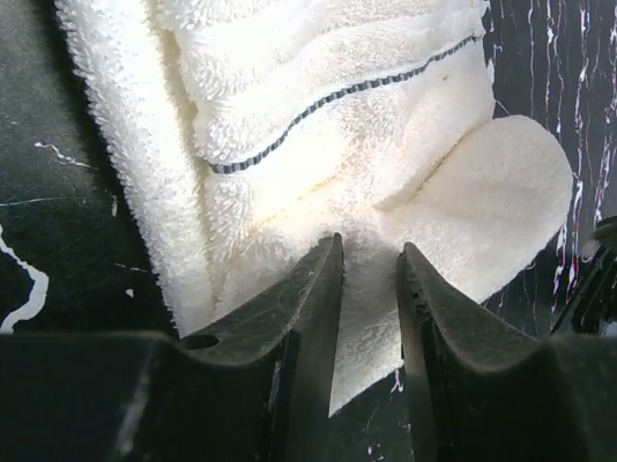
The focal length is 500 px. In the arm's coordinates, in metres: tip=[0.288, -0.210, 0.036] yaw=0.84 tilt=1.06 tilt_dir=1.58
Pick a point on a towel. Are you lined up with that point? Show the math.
Towel: at (274, 28)
Where the gripper would land if it went straight down: (365, 254)
Error right in the picture ≈ -0.027 m
Error up in the picture ≈ 0.063 m
Picture right, in the arm's axes = (cos(yaw), sin(yaw)) = (cos(0.84), sin(0.84)) = (0.667, 0.745)
Picture up, in the arm's axes = (-sin(yaw), cos(yaw)) = (-0.745, 0.667)
Move = error right × picture right + error up × picture up = -0.027 × (0.667, 0.745) + 0.063 × (-0.745, 0.667) = (-0.065, 0.022) m
New position = tip + move = (0.288, -0.210) + (-0.065, 0.022) = (0.223, -0.188) m
Distance to move = √((-0.065)² + 0.022²) = 0.069 m
Lined up (within 0.02 m)? 0.069 ≥ 0.02, so no
